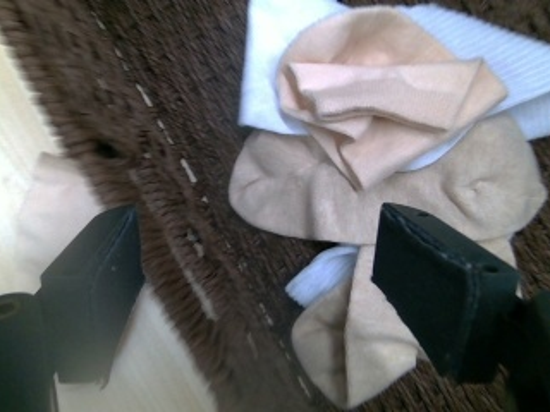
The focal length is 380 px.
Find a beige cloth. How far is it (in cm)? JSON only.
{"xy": [380, 90], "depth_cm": 17.6}
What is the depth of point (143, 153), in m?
0.169
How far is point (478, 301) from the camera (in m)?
0.066
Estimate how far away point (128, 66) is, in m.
0.226
